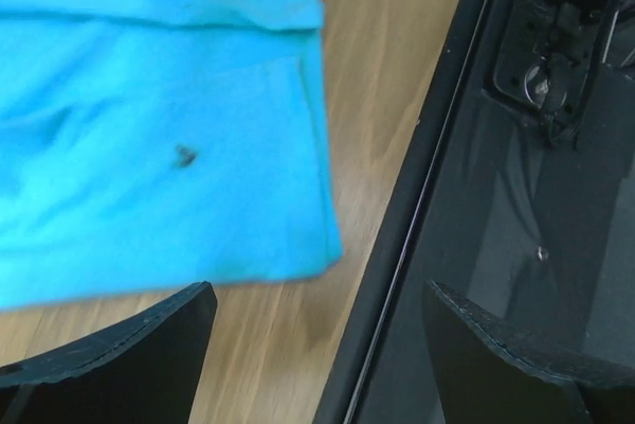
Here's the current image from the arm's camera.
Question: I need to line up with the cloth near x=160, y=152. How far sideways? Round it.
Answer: Left: 8 centimetres.

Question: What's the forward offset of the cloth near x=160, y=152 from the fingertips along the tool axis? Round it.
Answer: Roughly 8 centimetres.

